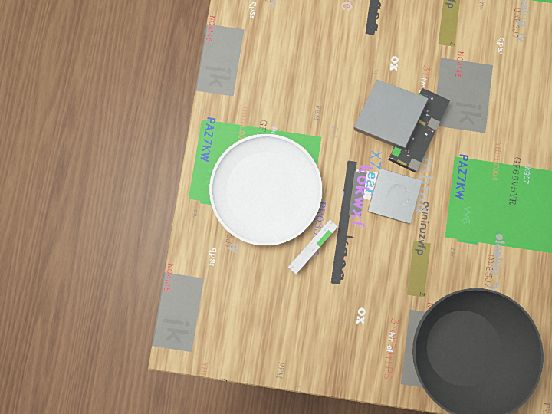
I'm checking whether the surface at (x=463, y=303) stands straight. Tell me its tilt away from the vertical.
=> 35 deg
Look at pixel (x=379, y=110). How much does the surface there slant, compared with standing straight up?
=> 78 deg
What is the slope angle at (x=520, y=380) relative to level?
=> 66 deg
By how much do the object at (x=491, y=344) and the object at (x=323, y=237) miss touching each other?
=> 165 millimeters
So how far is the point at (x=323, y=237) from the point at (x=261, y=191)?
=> 111 millimeters
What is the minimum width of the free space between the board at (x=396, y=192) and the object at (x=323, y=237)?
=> 49 millimeters
